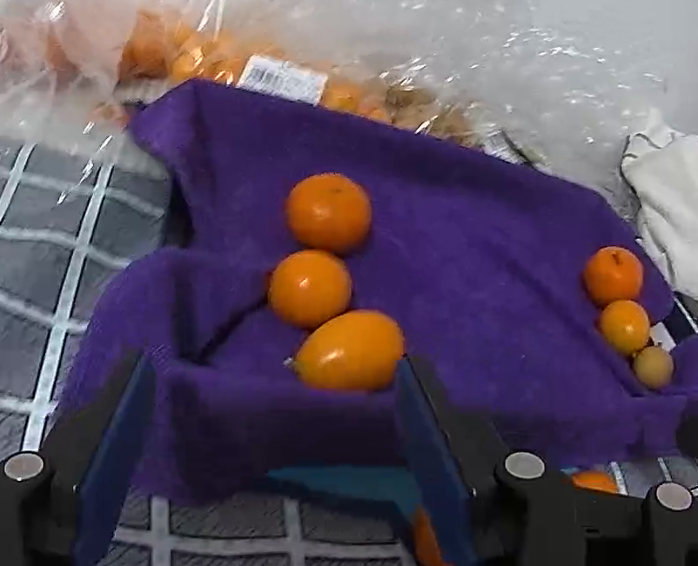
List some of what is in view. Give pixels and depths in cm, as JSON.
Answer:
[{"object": "purple towel", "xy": [456, 249], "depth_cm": 31.6}]

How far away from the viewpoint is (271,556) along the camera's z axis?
0.496 feet

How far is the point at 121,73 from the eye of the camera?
32.5 cm

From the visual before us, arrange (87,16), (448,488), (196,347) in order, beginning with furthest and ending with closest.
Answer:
(87,16)
(196,347)
(448,488)

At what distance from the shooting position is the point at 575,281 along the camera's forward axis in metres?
0.347

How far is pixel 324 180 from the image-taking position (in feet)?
0.839

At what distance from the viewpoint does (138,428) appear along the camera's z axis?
98mm

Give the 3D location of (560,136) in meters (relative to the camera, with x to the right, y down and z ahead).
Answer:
(0.201, -0.131, 0.459)

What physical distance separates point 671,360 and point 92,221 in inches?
12.84

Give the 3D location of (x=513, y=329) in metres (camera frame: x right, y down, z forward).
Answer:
(0.090, 0.026, 0.281)

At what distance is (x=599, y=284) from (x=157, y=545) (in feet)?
0.976

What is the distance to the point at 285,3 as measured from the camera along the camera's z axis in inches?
14.33

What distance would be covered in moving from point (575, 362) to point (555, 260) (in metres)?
0.100

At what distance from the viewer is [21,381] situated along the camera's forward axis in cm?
15.3

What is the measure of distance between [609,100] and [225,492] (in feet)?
1.533

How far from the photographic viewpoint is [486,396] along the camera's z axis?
0.236 m

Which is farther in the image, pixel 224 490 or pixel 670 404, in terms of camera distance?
pixel 670 404

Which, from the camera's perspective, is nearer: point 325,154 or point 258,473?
point 258,473
